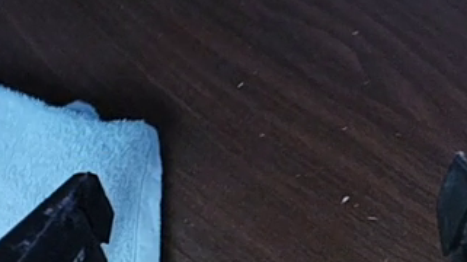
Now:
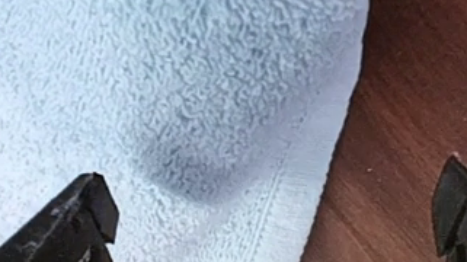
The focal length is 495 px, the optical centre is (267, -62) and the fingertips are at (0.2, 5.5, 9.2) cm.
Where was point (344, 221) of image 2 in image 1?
[180, 251]
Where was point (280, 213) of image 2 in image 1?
[141, 239]
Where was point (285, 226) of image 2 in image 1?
[146, 246]
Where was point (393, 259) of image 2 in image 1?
out of view
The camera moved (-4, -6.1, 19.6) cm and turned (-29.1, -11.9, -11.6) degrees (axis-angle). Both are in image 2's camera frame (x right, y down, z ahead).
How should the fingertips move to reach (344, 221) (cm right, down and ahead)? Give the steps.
Same point in image 1: (180, 251)
Lens distortion: too large to triangulate
Estimated depth ≈ 14.7 cm
Right of the camera ≈ 2.6 cm
Down from the camera ≈ 9.6 cm
Offset = (right, down, depth) - fingertips = (2.6, 9.6, 14.7) - (0.2, 5.5, 9.2) = (2.4, 4.1, 5.5) cm
Would closing now pinch that exact spot? no
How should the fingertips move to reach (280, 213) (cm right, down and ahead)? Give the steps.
Same point in image 1: (141, 239)
Lens distortion: too large to triangulate
Estimated depth ≈ 13.1 cm
Right of the camera ≈ 0.4 cm
Down from the camera ≈ 8.1 cm
Offset = (right, down, depth) - fingertips = (0.4, 8.1, 13.1) - (0.2, 5.5, 9.2) = (0.2, 2.6, 3.9) cm
Would closing now pinch that exact spot? no
